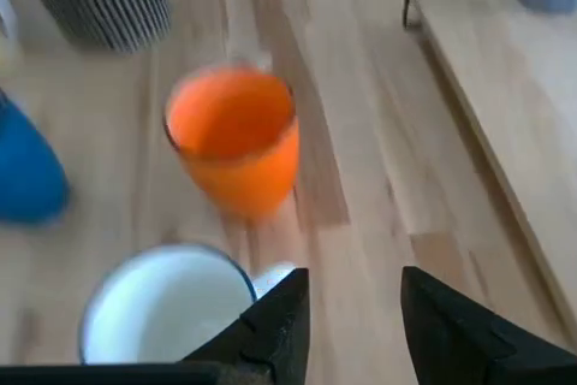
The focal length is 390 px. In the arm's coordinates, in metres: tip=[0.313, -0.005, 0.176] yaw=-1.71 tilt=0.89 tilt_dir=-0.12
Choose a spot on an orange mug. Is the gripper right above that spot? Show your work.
Orange mug: pixel (231, 110)
Where the gripper would land: (343, 381)
Error right in the image ≈ -0.083 m
Error up in the image ≈ 0.180 m
Image right, in the arm's axes = (cos(yaw), sin(yaw)) = (cos(-1.71), sin(-1.71)) = (-0.139, -0.990)
Image up, in the arm's axes = (-sin(yaw), cos(yaw)) = (0.990, -0.139)
Move = error right · image right + error up · image up = -0.083 · (-0.139, -0.990) + 0.180 · (0.990, -0.139) = (0.190, 0.057) m
New position = tip + move = (0.313, -0.005) + (0.190, 0.057) = (0.503, 0.052) m
Length of the move = √(0.190² + 0.057²) = 0.198 m
Lined up (within 0.02 m)? 0.198 ≥ 0.02, so no
